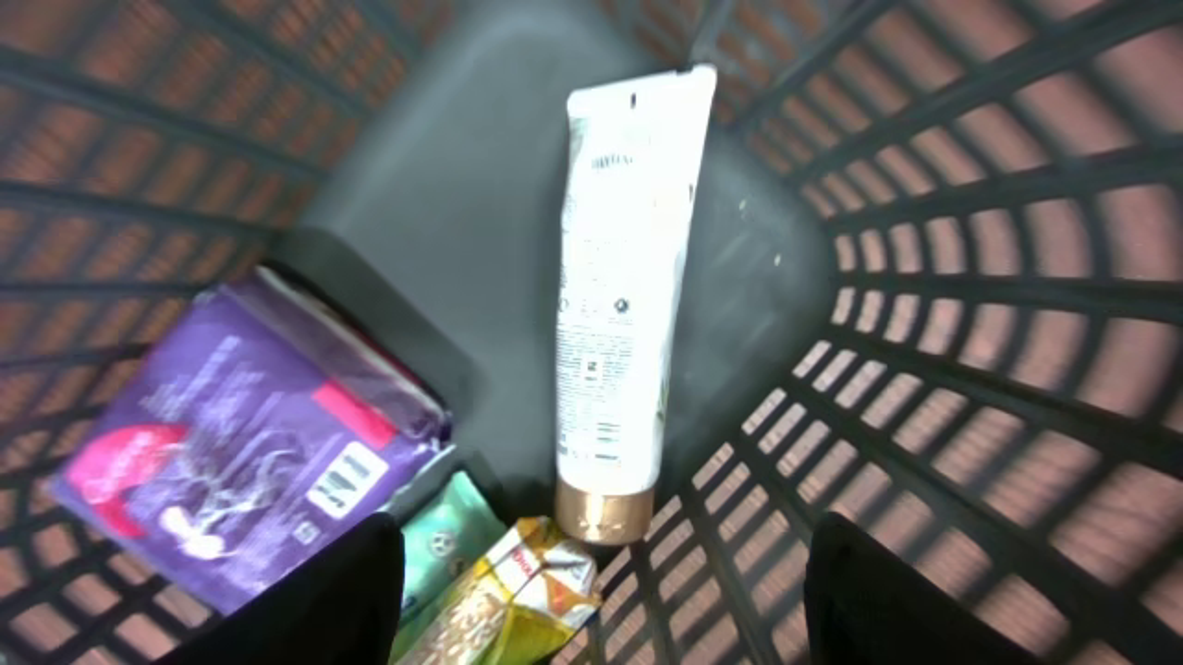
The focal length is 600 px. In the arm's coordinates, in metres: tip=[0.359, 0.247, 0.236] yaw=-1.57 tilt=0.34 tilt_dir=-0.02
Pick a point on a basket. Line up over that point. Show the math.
Basket: pixel (926, 385)
Going straight down, the gripper lands at: (589, 365)
Offset right in the picture ≈ 0.117 m
Offset up in the picture ≈ 0.004 m
Picture right, in the arm's axes = (cos(yaw), sin(yaw)) = (cos(-1.57), sin(-1.57)) = (0.001, -1.000)
Picture up, in the arm's axes = (-sin(yaw), cos(yaw)) = (1.000, 0.001)
Move = offset right * picture right + offset up * picture up = 0.117 * (0.001, -1.000) + 0.004 * (1.000, 0.001) = (0.004, -0.117) m
Target = tip + move = (0.359, 0.247) + (0.004, -0.117) = (0.363, 0.130) m
Length of the move = sqrt(0.004^2 + (-0.117)^2) = 0.117 m
Lined up already (within 0.02 m)? 0.117 >= 0.02, so no
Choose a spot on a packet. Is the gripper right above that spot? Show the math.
Packet: pixel (511, 610)
Going straight down, the gripper lands at: (589, 365)
Offset right in the picture ≈ -0.034 m
Offset up in the picture ≈ -0.112 m
Picture right, in the arm's axes = (cos(yaw), sin(yaw)) = (cos(-1.57), sin(-1.57)) = (0.001, -1.000)
Picture up, in the arm's axes = (-sin(yaw), cos(yaw)) = (1.000, 0.001)
Move = offset right * picture right + offset up * picture up = -0.034 * (0.001, -1.000) + (-0.112) * (1.000, 0.001) = (-0.112, 0.034) m
Target = tip + move = (0.359, 0.247) + (-0.112, 0.034) = (0.247, 0.281) m
Length of the move = sqrt((-0.112)^2 + 0.034^2) = 0.117 m
Lined up (within 0.02 m)? 0.117 >= 0.02, so no
